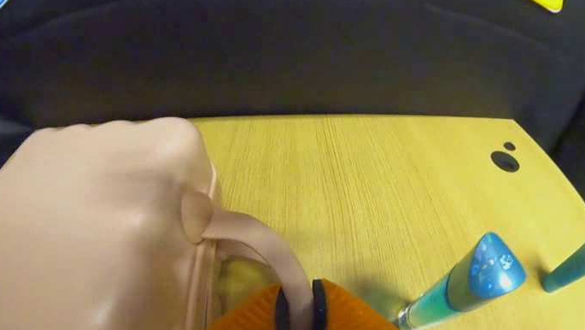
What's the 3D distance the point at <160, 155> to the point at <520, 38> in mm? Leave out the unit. 509
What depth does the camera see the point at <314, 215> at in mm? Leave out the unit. 314
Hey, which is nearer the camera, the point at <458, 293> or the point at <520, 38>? point at <458, 293>
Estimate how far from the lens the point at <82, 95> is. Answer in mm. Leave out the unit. 365
